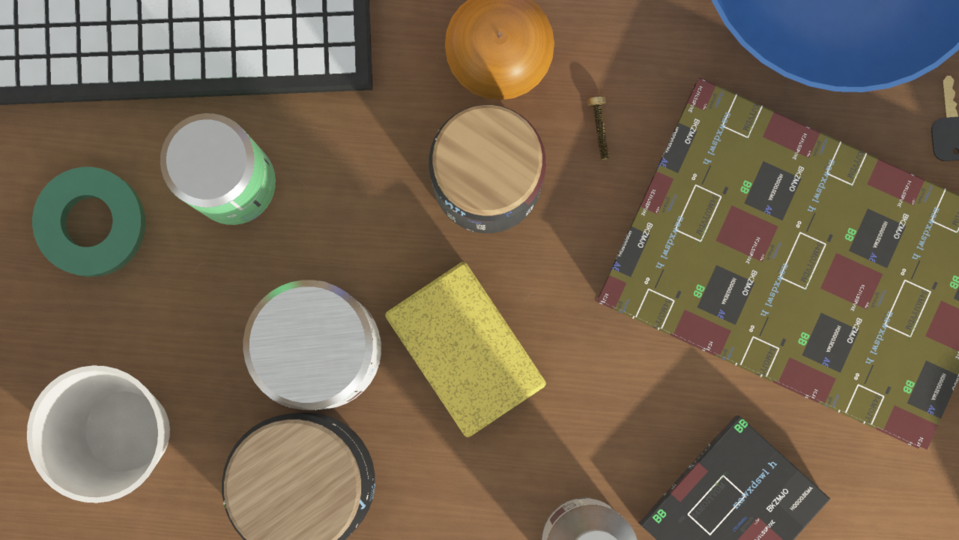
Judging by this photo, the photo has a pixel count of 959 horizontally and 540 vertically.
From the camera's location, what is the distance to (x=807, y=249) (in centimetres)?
133.5

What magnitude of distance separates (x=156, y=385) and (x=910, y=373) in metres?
0.461

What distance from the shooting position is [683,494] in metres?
1.329

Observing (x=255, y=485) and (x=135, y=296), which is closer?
(x=255, y=485)

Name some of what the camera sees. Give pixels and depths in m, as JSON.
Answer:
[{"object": "jar", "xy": [298, 479], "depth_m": 1.243}]

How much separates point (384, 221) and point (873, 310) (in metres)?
0.303

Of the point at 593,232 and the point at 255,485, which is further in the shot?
the point at 593,232

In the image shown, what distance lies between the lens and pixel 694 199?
4.387ft

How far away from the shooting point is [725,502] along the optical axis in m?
1.329

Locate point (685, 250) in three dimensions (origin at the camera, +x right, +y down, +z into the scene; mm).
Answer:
(125, -12, 1335)

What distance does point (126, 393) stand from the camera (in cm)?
135.5

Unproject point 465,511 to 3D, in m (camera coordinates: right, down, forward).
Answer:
(-0.009, 0.148, 1.354)

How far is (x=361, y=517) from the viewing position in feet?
4.175

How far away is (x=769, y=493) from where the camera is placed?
4.361ft

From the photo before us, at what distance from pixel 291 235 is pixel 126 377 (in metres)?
0.163

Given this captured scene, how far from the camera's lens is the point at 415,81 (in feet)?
4.493

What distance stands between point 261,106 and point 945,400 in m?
0.455
